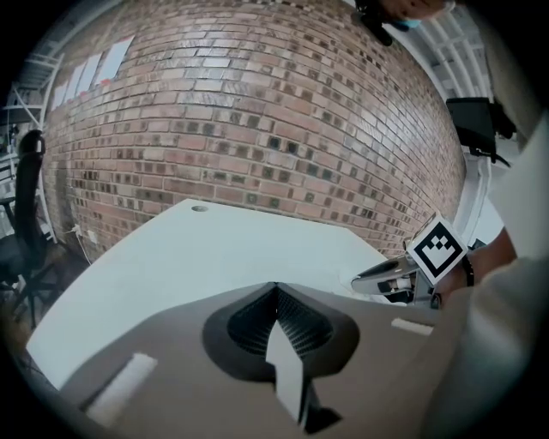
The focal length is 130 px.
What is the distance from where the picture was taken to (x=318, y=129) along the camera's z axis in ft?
1.507

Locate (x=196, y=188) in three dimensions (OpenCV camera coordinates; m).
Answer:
(-0.311, -0.126, 0.481)

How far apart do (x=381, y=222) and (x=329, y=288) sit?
30.54 inches

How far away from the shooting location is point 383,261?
0.373 meters

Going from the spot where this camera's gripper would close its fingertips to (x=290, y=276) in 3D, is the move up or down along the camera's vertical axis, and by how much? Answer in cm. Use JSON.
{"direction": "down", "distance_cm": 5.8}

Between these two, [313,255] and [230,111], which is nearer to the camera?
[313,255]

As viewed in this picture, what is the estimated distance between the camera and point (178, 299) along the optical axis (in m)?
0.132

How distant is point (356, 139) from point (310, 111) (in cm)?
25.8

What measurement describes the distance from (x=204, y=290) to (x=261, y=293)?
126 millimetres

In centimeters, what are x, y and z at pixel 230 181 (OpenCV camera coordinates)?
(-16.9, -15.0, 49.3)

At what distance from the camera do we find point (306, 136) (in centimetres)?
46.7

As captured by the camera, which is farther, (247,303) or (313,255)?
(313,255)

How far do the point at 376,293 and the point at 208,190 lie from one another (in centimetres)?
59.5

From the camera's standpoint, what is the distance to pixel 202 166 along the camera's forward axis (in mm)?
454

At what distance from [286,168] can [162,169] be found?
0.523m

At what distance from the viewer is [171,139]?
0.387 meters

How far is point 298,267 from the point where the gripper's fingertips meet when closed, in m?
0.171

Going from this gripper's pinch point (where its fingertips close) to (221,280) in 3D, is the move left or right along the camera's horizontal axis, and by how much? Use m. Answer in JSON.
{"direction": "left", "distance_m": 0.088}

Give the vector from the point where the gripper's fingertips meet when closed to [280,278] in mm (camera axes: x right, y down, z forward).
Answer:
(7, 56, 115)

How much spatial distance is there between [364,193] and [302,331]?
0.744 m

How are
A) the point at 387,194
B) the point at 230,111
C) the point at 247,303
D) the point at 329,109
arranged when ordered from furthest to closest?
1. the point at 387,194
2. the point at 329,109
3. the point at 230,111
4. the point at 247,303

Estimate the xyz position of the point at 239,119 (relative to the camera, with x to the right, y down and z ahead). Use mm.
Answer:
(-123, -374, 410)

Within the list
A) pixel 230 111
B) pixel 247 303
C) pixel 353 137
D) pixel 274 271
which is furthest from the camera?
pixel 353 137

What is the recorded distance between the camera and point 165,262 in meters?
0.177

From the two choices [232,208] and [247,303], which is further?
[232,208]

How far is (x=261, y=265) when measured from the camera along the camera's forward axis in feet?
0.802

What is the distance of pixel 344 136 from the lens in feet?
1.580
